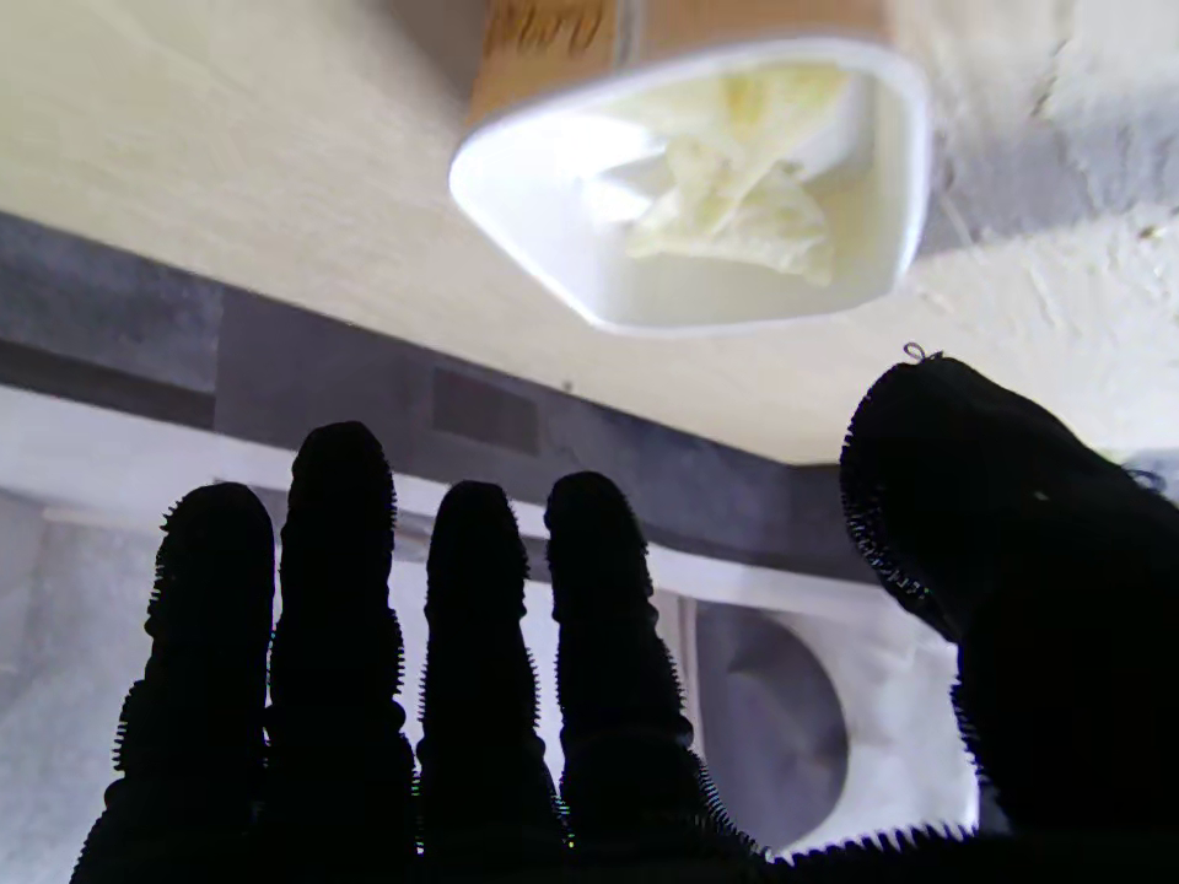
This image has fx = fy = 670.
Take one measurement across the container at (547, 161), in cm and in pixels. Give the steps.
Real span ≈ 12.4 cm
Opposite edges: (451, 167), (929, 167)
Span in pixels = 929 − 451 = 478 px
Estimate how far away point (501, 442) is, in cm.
58.6
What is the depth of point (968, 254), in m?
0.321
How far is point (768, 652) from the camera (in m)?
0.942
